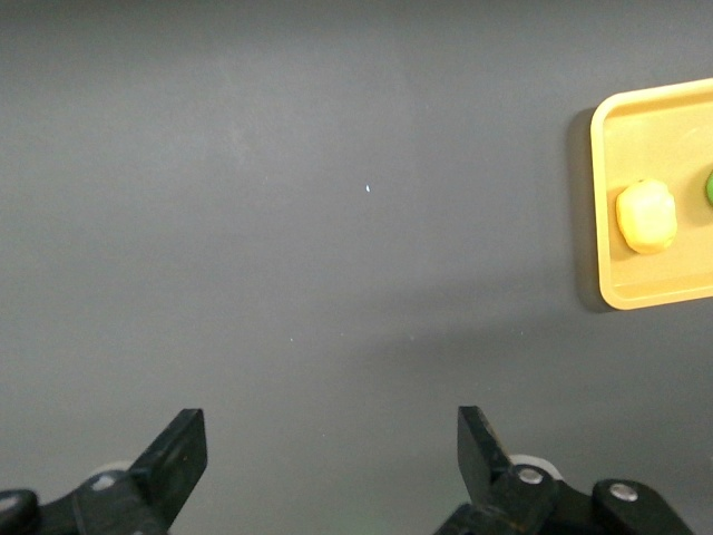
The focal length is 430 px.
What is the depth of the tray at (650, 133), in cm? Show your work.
True size ≈ 26.5 cm
Edges: (651, 88), (651, 304)
Size in the image = 304 - 88 = 216 px
Depth = focal length × true size / size in the image = 430 × 26.5 / 216 = 52.8 cm
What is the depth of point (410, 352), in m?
0.580
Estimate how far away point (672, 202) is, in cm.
50.2
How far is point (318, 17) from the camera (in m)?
0.505
